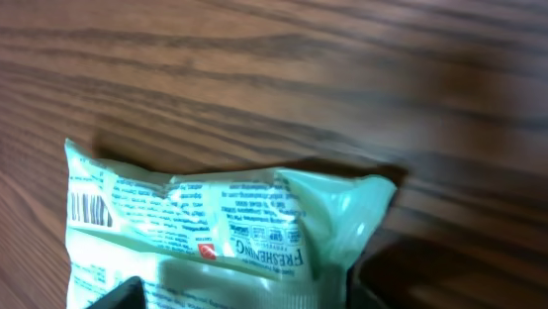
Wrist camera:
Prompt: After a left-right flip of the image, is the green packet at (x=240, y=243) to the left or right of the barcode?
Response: left

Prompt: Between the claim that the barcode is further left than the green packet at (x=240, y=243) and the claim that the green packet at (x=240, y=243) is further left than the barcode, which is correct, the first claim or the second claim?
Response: the first claim

